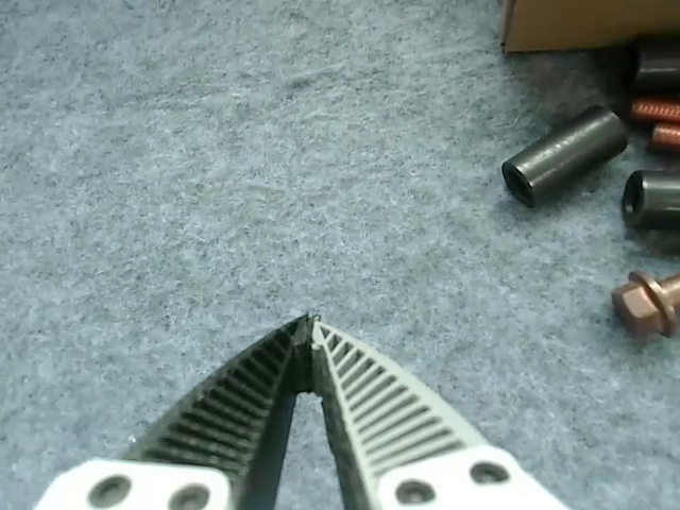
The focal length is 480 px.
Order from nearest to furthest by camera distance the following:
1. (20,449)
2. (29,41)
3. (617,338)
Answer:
(617,338)
(20,449)
(29,41)

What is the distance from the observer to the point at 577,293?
0.15 metres

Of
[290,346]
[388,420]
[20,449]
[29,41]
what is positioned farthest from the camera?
[29,41]

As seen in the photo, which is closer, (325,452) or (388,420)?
(388,420)

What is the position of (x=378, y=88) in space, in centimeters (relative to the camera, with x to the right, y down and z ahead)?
(1.5, -6.5, 18.6)

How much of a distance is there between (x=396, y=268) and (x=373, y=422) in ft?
0.27

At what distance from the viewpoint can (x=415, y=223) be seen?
0.554 ft

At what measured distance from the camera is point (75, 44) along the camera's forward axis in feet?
0.75

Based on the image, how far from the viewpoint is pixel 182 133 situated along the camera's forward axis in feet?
0.66

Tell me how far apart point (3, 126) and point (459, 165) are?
0.21 meters

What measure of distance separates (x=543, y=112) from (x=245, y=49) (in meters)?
0.12

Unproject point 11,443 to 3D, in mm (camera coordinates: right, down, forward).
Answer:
(-124, 71, 180)

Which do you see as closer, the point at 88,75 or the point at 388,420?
the point at 388,420

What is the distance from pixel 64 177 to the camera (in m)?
0.21

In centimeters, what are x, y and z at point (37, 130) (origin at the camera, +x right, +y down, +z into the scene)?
(-13.7, -5.7, 21.8)

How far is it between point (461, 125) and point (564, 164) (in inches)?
1.61

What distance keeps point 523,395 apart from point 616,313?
3.8 cm

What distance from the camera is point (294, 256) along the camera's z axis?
17.5 cm

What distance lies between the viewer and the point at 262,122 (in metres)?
0.19

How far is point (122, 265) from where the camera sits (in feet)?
0.62

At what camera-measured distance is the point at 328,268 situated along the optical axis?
171mm

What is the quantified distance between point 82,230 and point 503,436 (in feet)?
0.58

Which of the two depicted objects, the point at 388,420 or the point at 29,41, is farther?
the point at 29,41
